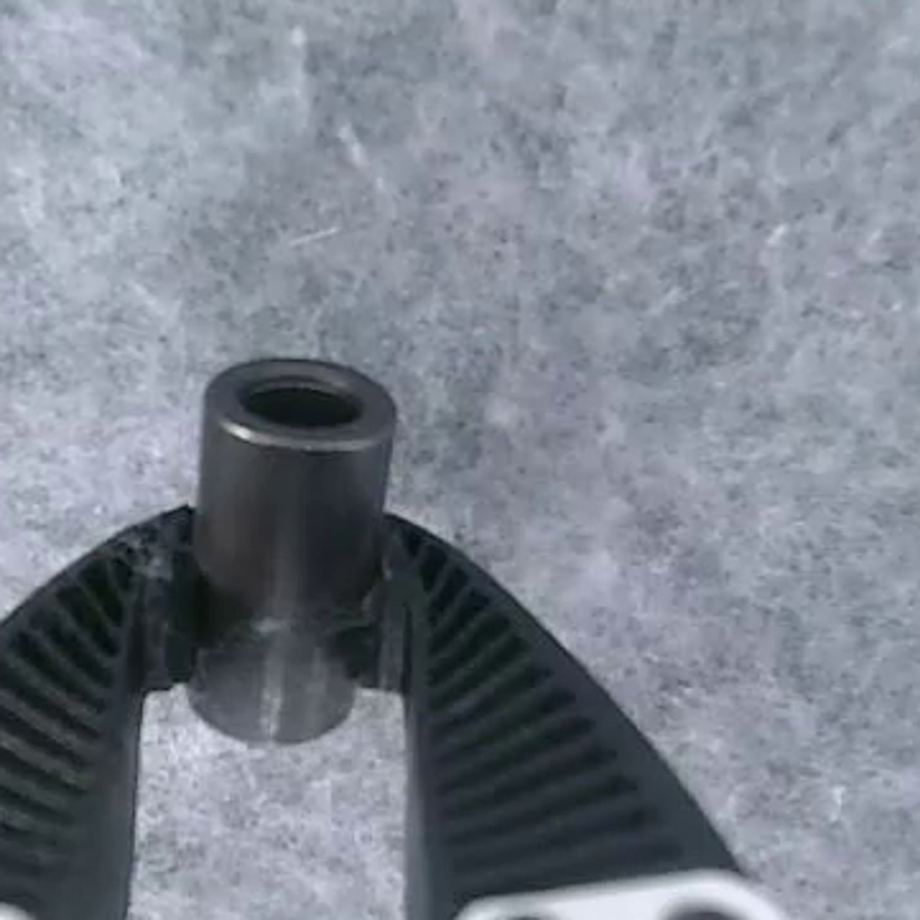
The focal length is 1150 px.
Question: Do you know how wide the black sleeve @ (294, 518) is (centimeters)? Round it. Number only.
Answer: 2

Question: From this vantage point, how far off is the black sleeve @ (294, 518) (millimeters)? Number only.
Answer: 106

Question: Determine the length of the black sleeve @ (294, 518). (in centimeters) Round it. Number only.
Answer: 4

